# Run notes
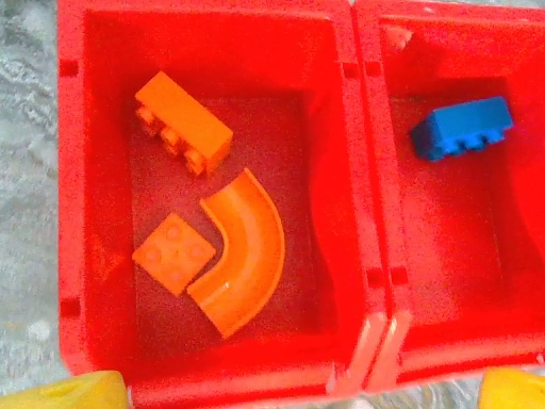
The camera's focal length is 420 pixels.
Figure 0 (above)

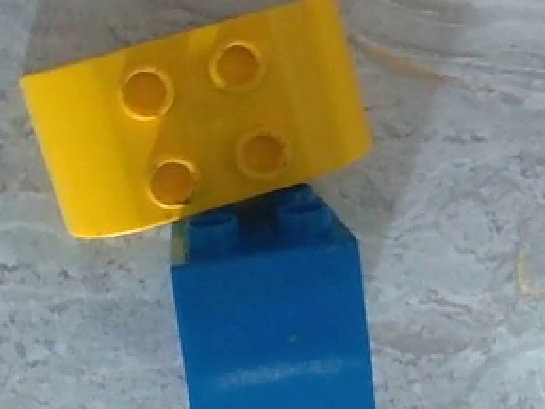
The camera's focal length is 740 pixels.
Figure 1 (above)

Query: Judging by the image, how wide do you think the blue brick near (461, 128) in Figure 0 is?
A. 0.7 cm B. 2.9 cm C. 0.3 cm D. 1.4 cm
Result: B.
